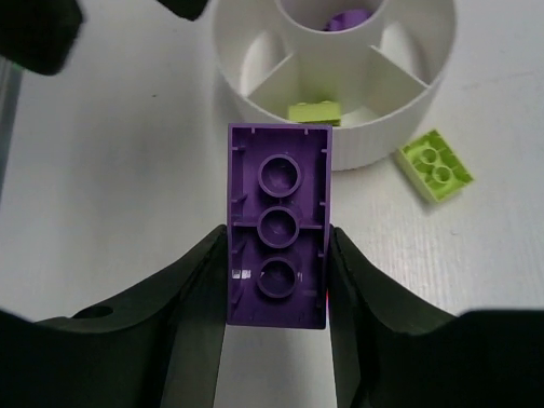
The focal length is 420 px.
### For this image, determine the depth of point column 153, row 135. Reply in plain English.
The scene depth at point column 153, row 135 is 350 mm.

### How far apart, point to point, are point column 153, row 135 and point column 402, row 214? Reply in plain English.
The actual distance between point column 153, row 135 and point column 402, row 214 is close to 207 mm.

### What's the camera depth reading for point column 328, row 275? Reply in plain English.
From the look of it, point column 328, row 275 is 132 mm from the camera.

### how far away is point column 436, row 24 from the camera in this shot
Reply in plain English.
Looking through the camera, point column 436, row 24 is about 265 mm away.

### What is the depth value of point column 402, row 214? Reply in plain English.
The distance from the camera to point column 402, row 214 comes out to 304 mm.

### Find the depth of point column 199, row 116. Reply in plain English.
Point column 199, row 116 is at a depth of 350 mm.

